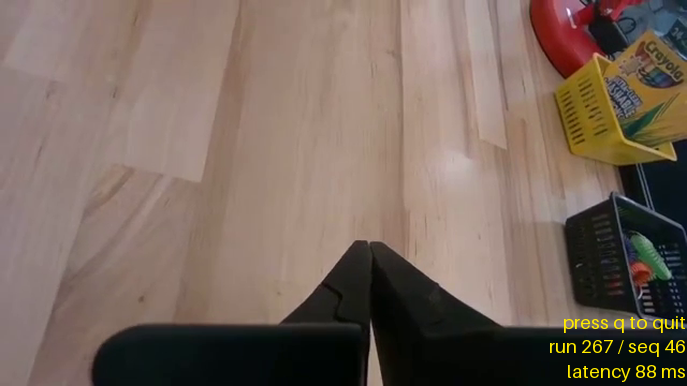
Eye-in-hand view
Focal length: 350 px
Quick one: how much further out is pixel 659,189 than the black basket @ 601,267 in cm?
15.1

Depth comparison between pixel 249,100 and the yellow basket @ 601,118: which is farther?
yellow basket @ 601,118

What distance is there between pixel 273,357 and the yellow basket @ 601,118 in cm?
46.8

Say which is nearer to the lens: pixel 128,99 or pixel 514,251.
pixel 128,99

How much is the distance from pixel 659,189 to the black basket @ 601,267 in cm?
25.6

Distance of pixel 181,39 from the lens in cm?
20.2

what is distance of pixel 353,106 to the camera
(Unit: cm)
25.7

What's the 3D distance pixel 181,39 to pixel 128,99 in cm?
5.1

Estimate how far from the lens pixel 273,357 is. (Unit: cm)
3.4

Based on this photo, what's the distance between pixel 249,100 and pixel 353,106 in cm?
7.9

